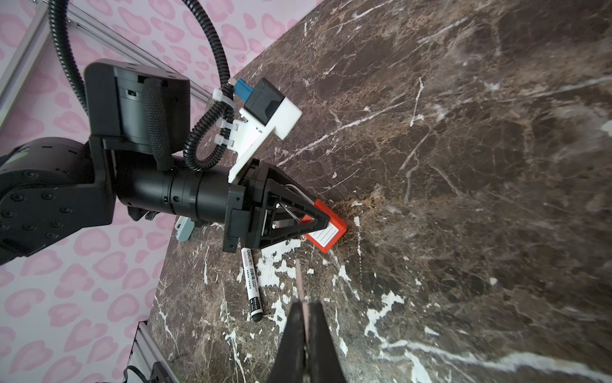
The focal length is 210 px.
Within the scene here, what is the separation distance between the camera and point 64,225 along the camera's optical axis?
163 mm

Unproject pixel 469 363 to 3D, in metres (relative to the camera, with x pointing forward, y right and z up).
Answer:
(0.156, 0.120, -0.117)

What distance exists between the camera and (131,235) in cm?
64.7

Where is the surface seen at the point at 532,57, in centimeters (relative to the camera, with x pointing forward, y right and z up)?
(17.7, 18.9, 10.4)

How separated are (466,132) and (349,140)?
126mm

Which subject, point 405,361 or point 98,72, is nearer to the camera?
point 98,72

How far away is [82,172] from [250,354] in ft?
0.939

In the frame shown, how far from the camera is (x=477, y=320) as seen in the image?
15.9 cm

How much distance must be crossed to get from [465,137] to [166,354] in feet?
2.164

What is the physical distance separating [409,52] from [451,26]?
4.3cm

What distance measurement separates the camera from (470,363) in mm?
156

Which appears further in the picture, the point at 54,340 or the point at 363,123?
the point at 54,340

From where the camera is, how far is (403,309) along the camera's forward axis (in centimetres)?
19.3

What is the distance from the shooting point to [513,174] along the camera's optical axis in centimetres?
16.6

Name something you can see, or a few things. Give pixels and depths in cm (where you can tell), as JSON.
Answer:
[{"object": "red padlock", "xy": [326, 232], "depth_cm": 24.2}, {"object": "key", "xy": [299, 281]}]

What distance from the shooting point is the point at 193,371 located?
391 mm

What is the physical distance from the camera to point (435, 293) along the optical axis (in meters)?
0.180

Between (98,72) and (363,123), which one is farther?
(363,123)
